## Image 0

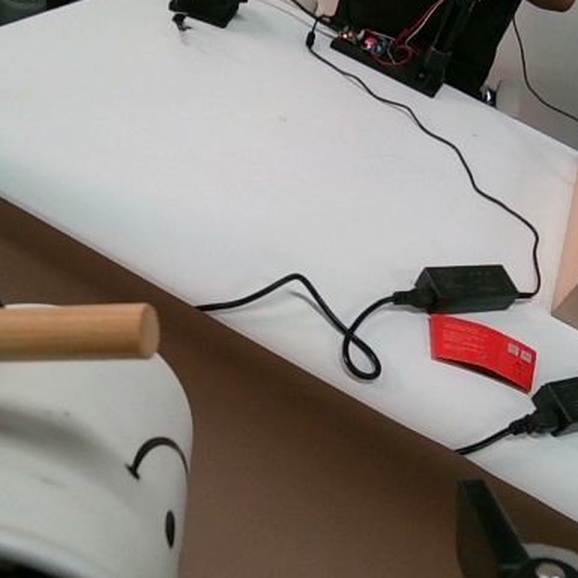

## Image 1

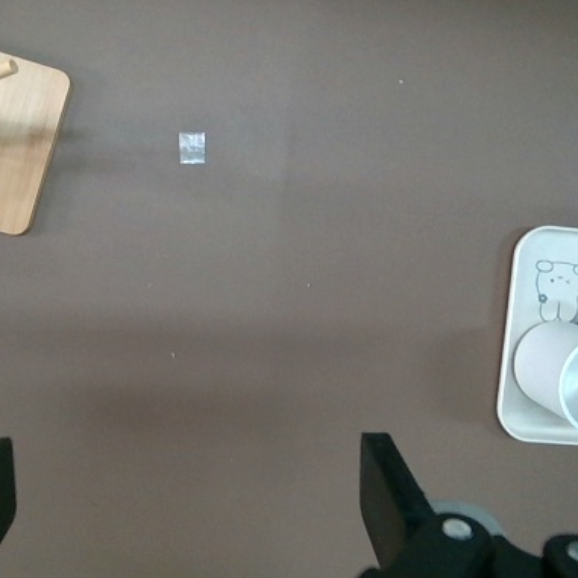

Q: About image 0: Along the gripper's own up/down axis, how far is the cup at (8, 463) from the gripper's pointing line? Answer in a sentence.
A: Jog 3.0 centimeters up.
